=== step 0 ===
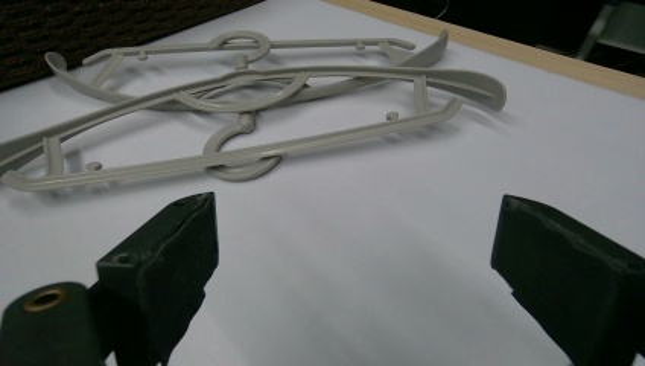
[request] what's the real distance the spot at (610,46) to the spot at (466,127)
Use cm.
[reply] Just about 153 cm.
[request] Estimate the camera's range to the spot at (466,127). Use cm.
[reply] About 28 cm from the camera.
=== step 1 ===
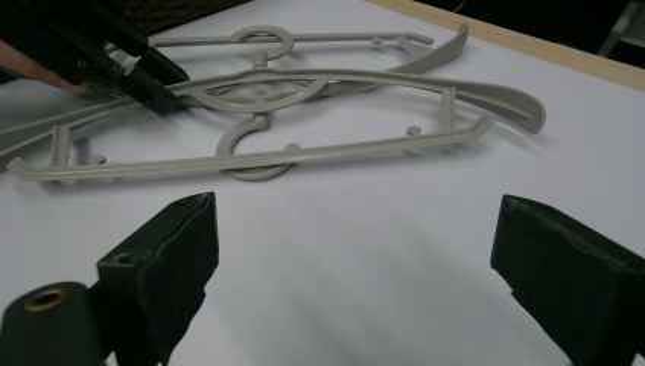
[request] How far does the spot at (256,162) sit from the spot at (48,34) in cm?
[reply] Around 16 cm.
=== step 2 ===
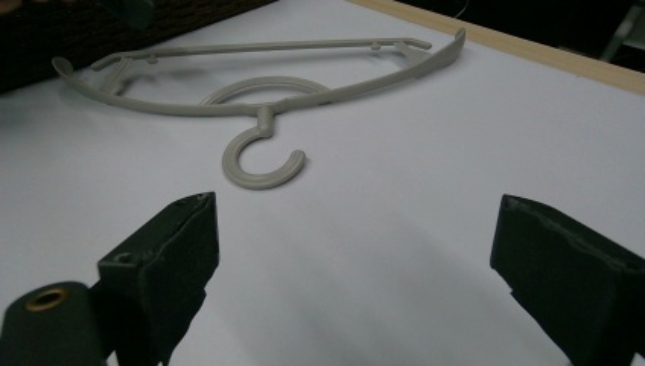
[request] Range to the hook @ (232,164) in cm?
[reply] The depth is 25 cm.
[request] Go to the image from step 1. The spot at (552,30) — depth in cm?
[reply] I'd estimate 128 cm.
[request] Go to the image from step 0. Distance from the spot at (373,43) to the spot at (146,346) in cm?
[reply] The distance is about 37 cm.
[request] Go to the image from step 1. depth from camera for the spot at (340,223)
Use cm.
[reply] The spot at (340,223) sits about 21 cm away.
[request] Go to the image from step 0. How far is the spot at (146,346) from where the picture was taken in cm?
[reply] Estimated at 6 cm.
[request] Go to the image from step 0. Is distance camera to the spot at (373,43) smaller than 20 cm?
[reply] no
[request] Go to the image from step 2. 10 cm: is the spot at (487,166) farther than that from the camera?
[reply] yes
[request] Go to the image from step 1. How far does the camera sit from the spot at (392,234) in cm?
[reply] About 20 cm.
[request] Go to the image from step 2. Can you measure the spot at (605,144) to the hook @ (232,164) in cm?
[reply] Estimated: 29 cm.
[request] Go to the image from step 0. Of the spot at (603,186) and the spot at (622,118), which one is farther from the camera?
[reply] The spot at (622,118) is further away.
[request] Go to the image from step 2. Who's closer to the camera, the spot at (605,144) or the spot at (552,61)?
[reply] That would be the spot at (605,144).
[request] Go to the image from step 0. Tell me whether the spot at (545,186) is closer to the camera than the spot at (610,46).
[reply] yes
